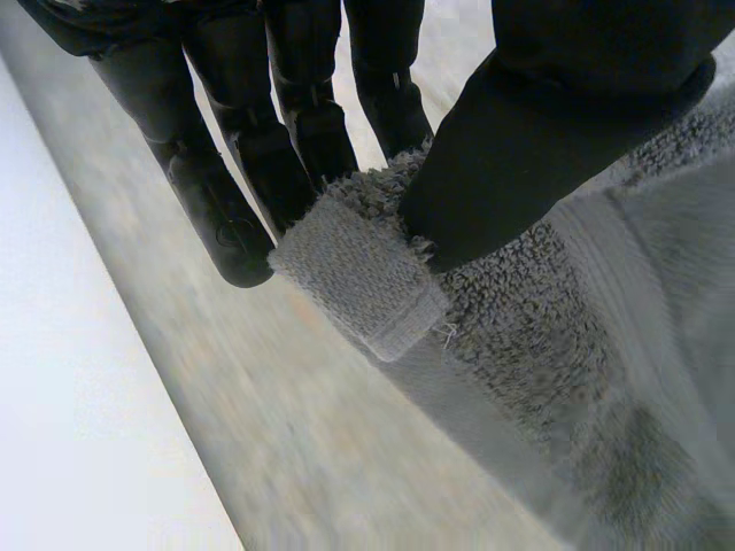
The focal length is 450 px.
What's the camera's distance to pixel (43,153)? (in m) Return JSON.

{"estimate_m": 0.782}

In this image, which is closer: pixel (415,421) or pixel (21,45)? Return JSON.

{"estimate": "pixel (415,421)"}

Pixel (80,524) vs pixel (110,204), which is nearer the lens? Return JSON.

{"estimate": "pixel (80,524)"}

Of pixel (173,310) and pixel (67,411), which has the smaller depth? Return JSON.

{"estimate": "pixel (67,411)"}

